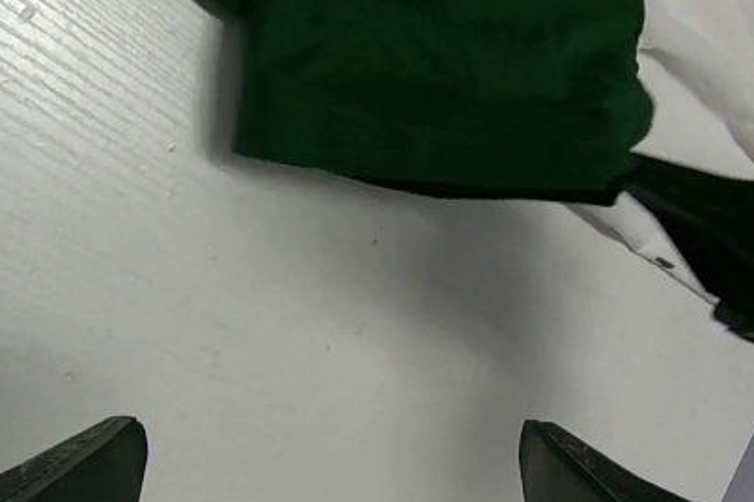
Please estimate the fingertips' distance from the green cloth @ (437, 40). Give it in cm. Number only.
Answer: 21.9
